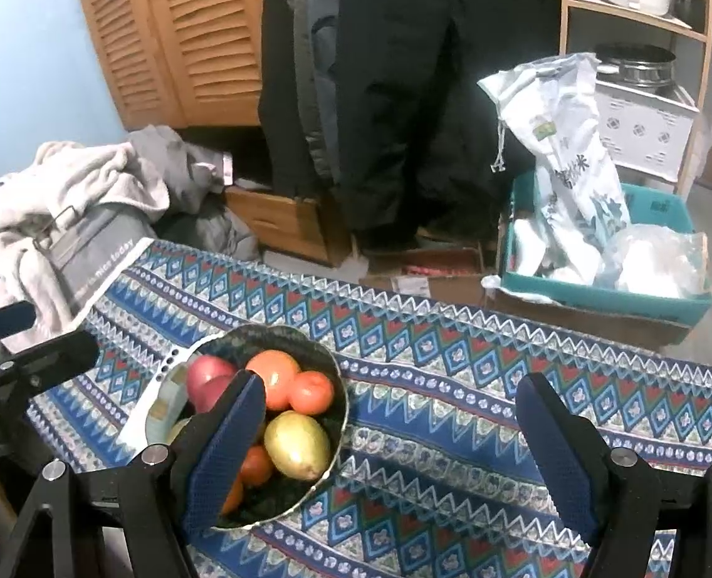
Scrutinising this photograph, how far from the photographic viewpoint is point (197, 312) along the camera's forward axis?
54.3 cm

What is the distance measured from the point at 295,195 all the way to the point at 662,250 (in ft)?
2.191

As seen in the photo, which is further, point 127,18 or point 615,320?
point 127,18

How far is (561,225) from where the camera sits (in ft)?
1.732

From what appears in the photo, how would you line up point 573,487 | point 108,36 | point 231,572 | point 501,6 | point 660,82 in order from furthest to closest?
point 108,36 → point 660,82 → point 501,6 → point 231,572 → point 573,487

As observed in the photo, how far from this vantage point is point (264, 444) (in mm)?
364

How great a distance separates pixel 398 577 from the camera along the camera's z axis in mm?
264

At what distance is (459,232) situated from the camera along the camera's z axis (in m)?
0.897

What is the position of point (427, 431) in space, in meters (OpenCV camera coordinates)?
(0.067, 0.140, 0.356)

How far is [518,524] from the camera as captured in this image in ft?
0.954

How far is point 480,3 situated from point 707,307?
0.570 m

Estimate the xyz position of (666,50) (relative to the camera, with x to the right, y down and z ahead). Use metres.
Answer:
(0.668, -0.527, 0.516)

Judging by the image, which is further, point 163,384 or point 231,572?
point 163,384

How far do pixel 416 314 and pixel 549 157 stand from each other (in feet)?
0.948

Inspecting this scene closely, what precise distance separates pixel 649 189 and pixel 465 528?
2.168 feet

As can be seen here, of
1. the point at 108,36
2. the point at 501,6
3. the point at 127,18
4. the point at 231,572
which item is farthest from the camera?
the point at 108,36

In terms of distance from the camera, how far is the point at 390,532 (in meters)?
0.296

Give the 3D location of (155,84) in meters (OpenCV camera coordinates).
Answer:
(-0.564, -0.549, 0.848)

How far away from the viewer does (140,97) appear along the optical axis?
36.23 inches

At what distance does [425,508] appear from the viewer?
31.1cm

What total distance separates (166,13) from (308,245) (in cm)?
71.9

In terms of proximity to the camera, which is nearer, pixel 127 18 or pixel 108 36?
pixel 127 18

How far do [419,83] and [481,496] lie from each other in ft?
1.739
